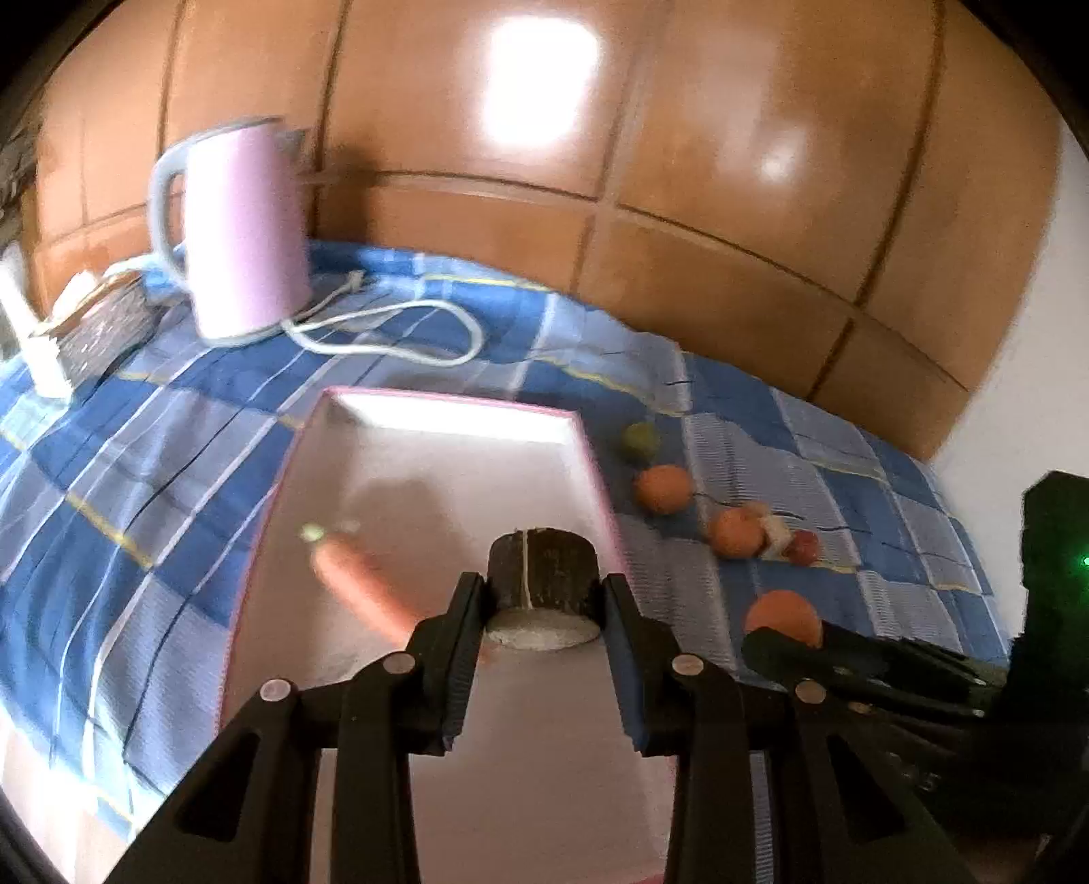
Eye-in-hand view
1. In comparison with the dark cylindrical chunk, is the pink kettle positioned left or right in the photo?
left
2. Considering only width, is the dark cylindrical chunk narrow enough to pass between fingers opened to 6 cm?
Yes.
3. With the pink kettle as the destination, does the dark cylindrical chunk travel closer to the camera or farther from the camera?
farther
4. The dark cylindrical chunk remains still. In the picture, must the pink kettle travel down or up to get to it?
down
